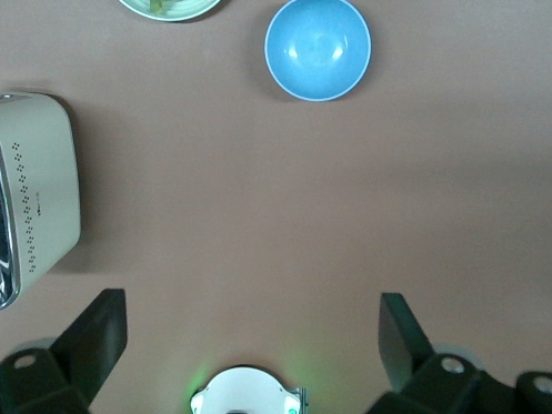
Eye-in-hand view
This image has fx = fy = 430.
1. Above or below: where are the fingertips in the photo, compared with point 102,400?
Above
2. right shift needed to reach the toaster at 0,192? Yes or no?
No
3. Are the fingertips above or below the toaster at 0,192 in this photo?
Below
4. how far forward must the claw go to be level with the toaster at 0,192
315mm
